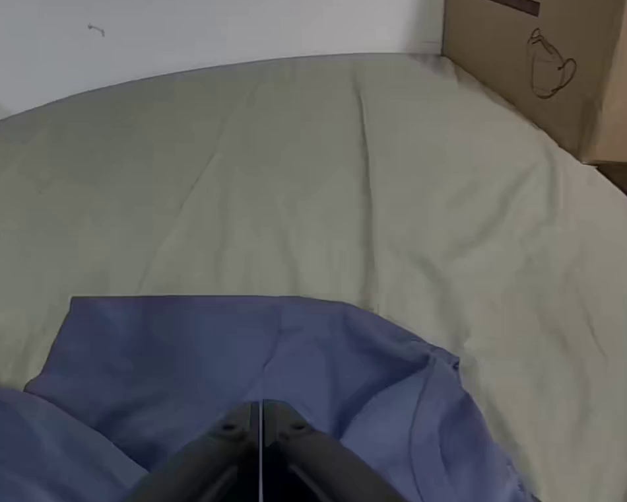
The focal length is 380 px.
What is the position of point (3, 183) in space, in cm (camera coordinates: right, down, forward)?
(-53.2, -12.0, 49.2)

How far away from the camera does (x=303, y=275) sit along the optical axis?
339 millimetres

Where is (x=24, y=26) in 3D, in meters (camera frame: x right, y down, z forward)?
(-0.731, -0.602, 0.664)

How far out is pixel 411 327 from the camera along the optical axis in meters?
0.298

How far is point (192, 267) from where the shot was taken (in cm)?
34.8

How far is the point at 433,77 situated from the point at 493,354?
0.680 metres

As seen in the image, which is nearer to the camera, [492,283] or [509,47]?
[492,283]

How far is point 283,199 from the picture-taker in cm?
42.2

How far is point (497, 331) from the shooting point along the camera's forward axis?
29.4 centimetres

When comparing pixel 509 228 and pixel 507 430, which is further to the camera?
pixel 509 228

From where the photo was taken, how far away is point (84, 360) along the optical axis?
0.268m

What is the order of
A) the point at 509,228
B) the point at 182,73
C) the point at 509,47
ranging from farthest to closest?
the point at 182,73, the point at 509,47, the point at 509,228

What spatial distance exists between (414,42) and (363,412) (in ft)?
3.251

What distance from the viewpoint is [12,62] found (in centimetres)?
71.3

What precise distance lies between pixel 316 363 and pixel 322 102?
501mm

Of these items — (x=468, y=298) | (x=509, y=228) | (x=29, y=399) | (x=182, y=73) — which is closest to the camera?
(x=29, y=399)

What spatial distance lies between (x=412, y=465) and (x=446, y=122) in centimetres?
52.7

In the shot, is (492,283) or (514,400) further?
(492,283)

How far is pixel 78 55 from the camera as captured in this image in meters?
0.765

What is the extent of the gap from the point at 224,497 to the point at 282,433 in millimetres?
22

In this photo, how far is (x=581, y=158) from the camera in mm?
522

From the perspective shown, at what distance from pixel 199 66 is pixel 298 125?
0.495 meters

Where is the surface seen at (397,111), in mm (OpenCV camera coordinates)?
(148, -236, 607)
